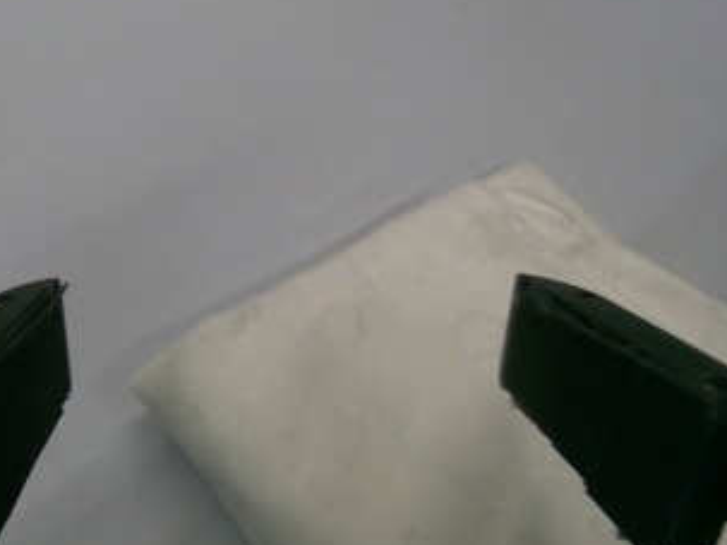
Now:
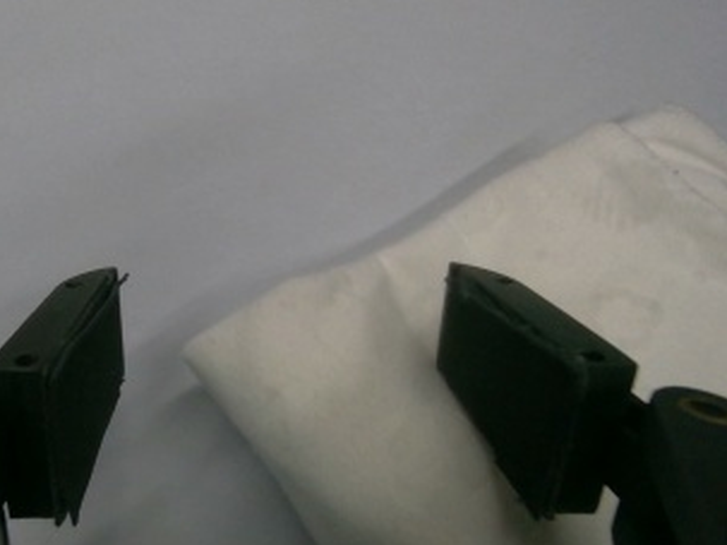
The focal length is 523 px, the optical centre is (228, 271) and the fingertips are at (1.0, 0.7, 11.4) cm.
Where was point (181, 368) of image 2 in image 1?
[130, 398]
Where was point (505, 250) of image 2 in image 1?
[394, 278]
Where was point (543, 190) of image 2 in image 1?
[423, 232]
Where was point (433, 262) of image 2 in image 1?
[337, 288]
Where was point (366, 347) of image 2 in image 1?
[275, 367]
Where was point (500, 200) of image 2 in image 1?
[391, 239]
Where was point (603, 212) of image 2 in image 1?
[469, 249]
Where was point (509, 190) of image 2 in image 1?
[398, 232]
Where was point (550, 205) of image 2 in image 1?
[429, 243]
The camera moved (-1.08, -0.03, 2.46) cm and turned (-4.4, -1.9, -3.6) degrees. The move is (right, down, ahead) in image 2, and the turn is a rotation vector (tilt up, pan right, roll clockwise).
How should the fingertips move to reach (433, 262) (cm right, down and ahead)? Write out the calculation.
In image 1: (337, 288)
Lens distortion: small
With the camera's turn undone = (337, 288) rotated by (4.4, 1.9, 3.6) degrees = (355, 255)
Shift in x = 355 - 433 = -78 px
Pixels from centre = 355 - 228 = 127 px
Depth = (focal length * move right - pixels from centre * move ahead) / shift = (523 * (-1.08) - 127 * 2.46) / (-78) = (-564.84 - 312.42) / (-78) = -877.26 / (-78) = 11.2 cm
Right of the camera = (x - centre x) * depth / focal length = (433 - 228) * 11.2 / 523 = 4.4 cm
Down from the camera = (y - centre y) * depth / focal length = (262 - 271) * 11.2 / 523 = -0.2 cm
From the fingertips = (right, down, depth) - fingertips = (4.4, -0.2, 11.2) - (1.0, 0.7, 11.4) = (3.4, -0.9, -0.2) cm
Between the fingers? maybe
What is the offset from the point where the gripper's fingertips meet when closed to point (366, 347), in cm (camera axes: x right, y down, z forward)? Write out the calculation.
In image 1: (275, 367)
Lens distortion: small
With the camera's turn undone = (275, 367) rotated by (4.4, 1.9, 3.6) degrees = (287, 330)
Shift in x = 287 - 366 = -79 px
Pixels from centre = 287 - 228 = 59 px
Depth = (focal length * move right - pixels from centre * move ahead) / shift = (523 * (-1.08) - 59 * 2.46) / (-79) = (-564.84 - 145.14) / (-79) = -709.98 / (-79) = 9.0 cm
Right of the camera = (x - centre x) * depth / focal length = (366 - 228) * 9.0 / 523 = 2.4 cm
Down from the camera = (y - centre y) * depth / focal length = (347 - 271) * 9.0 / 523 = 1.3 cm
From the fingertips = (right, down, depth) - fingertips = (2.4, 1.3, 9.0) - (1.0, 0.7, 11.4) = (1.4, 0.6, -2.4) cm
Between the fingers? yes
